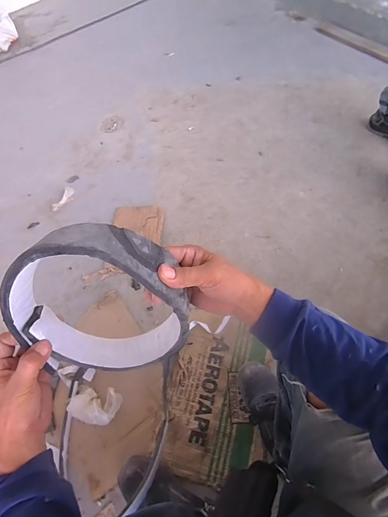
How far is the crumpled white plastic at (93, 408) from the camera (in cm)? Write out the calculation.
Edge pixels: (67, 406), (120, 406)
Real size ≈ 14.5 cm
Size in pixels = 120 − 67 = 53 px
Focal length ≈ 300 px
Distance = focal length × real size / size in pixels = 300 × 14.5 / 53 = 82.1 cm
